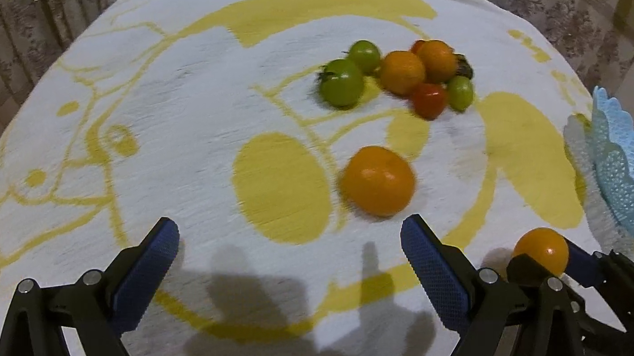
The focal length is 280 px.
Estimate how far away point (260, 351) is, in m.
0.102
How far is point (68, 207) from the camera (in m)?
0.136
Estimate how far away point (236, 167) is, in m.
0.165
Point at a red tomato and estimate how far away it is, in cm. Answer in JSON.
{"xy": [430, 98], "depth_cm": 18.9}
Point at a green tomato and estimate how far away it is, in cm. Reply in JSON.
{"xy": [340, 79], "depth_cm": 18.8}
